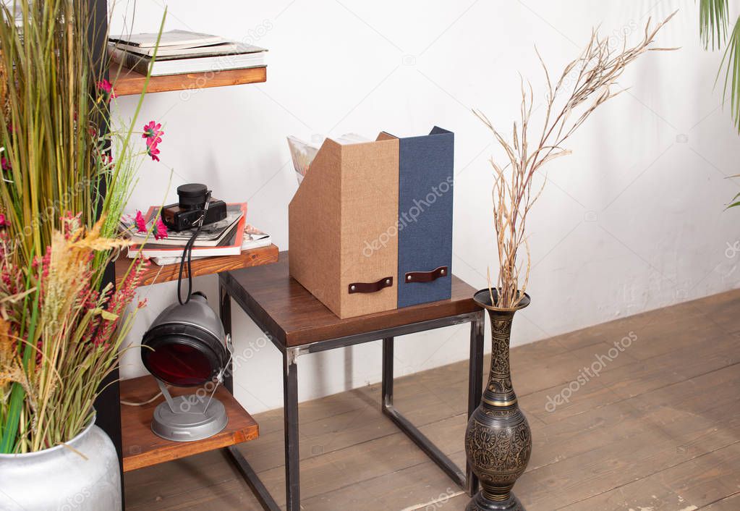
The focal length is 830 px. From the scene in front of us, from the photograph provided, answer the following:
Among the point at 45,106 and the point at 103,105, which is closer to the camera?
the point at 45,106

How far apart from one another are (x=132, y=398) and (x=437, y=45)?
4.64 ft

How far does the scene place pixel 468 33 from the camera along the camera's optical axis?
2.69 meters

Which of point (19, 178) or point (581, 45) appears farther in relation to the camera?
point (581, 45)

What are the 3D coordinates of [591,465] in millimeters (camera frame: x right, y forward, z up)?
(640, 2395, -607)

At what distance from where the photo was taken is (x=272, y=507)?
2178mm

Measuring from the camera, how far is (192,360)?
6.52ft

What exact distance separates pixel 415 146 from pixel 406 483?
99 centimetres

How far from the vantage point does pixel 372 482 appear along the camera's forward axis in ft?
7.64

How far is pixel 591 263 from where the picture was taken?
10.6 feet

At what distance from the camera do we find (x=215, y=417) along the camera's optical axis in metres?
2.04

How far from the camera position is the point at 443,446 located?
2496mm

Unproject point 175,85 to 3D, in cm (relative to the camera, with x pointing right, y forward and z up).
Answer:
(-41, 175, 36)

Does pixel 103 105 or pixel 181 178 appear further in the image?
pixel 181 178

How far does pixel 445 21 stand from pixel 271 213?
0.83m

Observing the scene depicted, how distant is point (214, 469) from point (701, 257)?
226 cm

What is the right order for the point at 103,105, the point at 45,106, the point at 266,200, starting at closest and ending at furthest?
the point at 45,106, the point at 103,105, the point at 266,200

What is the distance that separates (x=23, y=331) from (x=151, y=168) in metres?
0.97

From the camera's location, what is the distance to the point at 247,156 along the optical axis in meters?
2.43

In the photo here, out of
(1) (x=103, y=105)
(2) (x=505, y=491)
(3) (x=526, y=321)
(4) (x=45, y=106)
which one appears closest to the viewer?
(4) (x=45, y=106)

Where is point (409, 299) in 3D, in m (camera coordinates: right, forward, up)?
(0.10, 2.02, -0.11)

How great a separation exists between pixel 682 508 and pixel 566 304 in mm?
1124

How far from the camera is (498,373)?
2.02 metres
